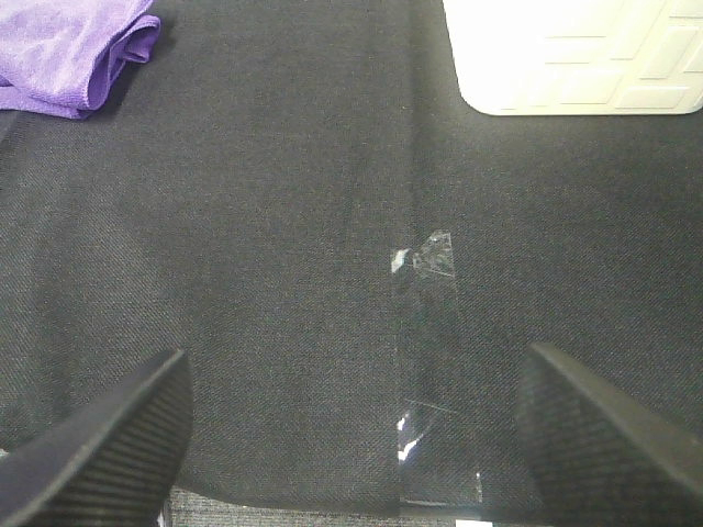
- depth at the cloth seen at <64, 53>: 0.474 m
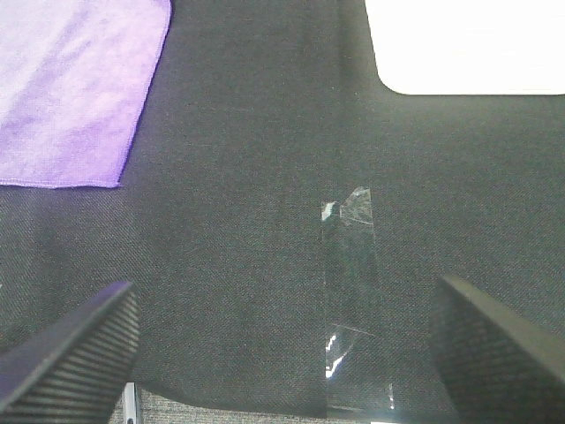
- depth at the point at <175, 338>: 0.324 m
